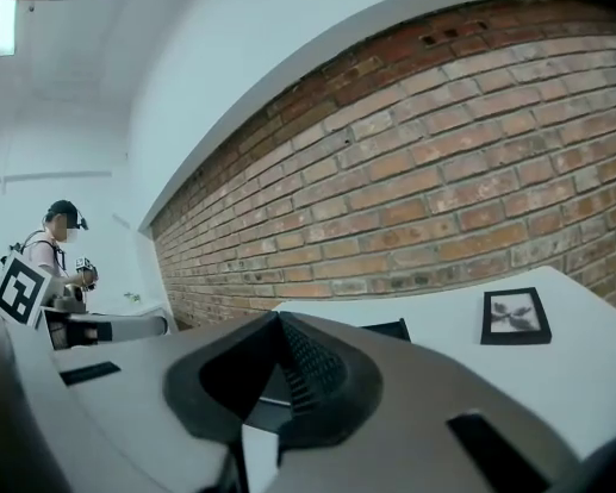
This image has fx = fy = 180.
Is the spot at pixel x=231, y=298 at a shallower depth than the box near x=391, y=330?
no
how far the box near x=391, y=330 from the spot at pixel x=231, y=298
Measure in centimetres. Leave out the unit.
79.6
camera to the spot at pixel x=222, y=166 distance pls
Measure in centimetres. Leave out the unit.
70.0
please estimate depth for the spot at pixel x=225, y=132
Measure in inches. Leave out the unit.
21.8
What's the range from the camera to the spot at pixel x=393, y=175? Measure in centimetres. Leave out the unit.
40.8
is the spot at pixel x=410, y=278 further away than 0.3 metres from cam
yes
